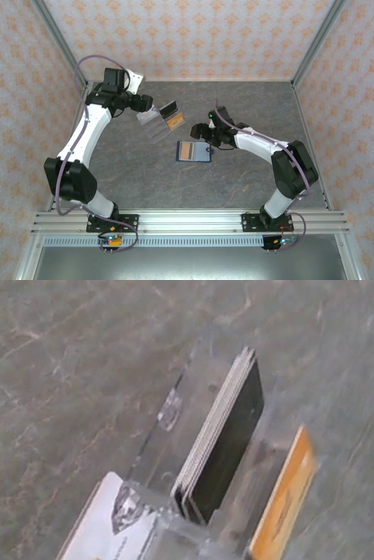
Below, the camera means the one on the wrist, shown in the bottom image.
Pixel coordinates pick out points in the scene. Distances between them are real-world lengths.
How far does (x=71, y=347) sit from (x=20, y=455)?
0.293 feet

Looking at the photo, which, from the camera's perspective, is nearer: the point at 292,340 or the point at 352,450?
the point at 352,450

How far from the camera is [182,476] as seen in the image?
0.824 feet

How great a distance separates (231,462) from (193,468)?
0.045 metres

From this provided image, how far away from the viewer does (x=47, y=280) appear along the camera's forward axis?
1.333ft

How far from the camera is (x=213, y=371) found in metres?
0.283

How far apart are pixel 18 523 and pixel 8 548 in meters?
0.017

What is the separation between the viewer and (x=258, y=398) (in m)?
0.308

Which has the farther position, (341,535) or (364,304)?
(364,304)

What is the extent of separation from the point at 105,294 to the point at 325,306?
6.68 inches

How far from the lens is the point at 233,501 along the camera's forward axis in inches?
13.29

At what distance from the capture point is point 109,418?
367mm

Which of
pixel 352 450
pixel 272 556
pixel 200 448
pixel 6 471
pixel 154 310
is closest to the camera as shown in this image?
pixel 200 448

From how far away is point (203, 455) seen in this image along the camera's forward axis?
0.257 meters

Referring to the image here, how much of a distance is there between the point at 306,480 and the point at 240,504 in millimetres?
47

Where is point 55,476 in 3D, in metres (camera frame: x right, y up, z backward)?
(-0.088, -0.038, -0.346)

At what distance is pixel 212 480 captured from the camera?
0.273m

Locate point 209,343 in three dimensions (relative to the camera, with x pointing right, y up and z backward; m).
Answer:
(0.016, 0.056, -0.399)

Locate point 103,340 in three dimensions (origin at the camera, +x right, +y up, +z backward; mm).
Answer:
(-62, 58, -390)

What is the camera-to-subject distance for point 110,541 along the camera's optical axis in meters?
0.235

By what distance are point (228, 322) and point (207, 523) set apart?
184 millimetres

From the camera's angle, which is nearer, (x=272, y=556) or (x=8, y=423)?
(x=272, y=556)

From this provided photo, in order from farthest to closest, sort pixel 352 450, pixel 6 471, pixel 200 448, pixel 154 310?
pixel 154 310, pixel 352 450, pixel 6 471, pixel 200 448
